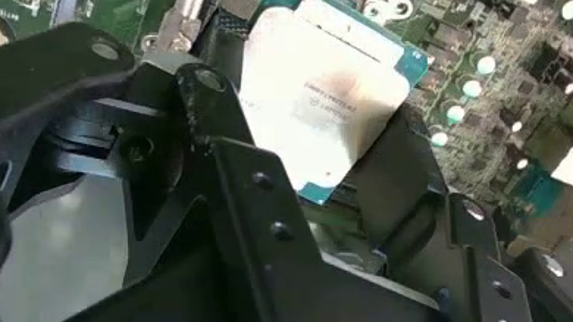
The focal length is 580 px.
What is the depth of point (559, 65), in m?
0.258
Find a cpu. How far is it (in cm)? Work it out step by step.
Pixel: (326, 86)
Opposite edges: (244, 52), (377, 133)
Apparent size = sqrt((377 - 244)^2 + (133 - 52)^2) = 156 px
True size: about 4.1 cm
Distance = focal length * true size / apparent size = 580 * 4.1 / 156 = 15.2 cm
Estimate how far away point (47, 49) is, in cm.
10.0
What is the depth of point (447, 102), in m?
0.272
